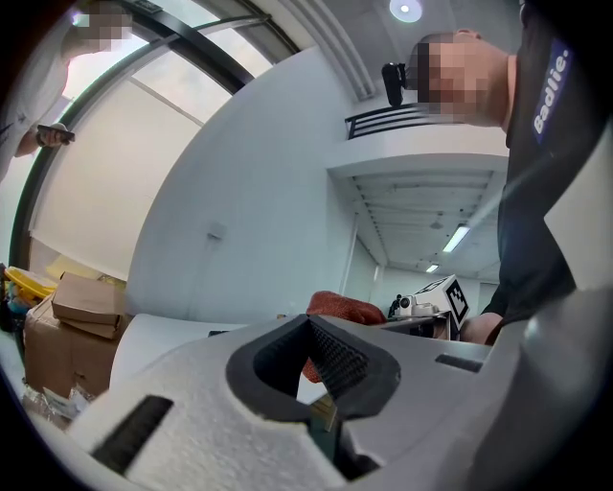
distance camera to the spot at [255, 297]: 96 centimetres
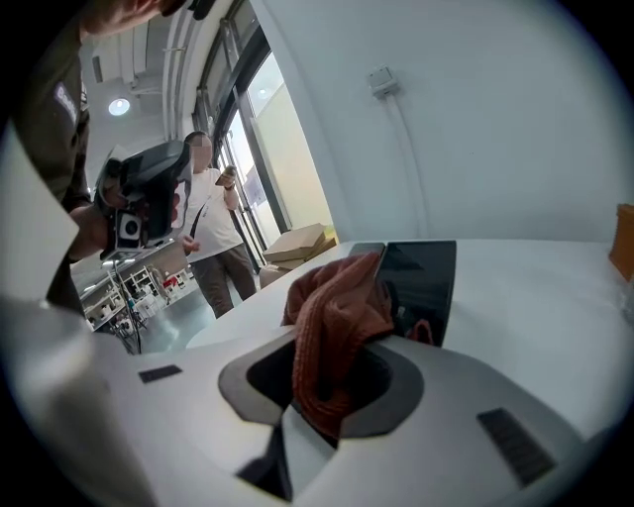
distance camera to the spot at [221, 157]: 183 centimetres
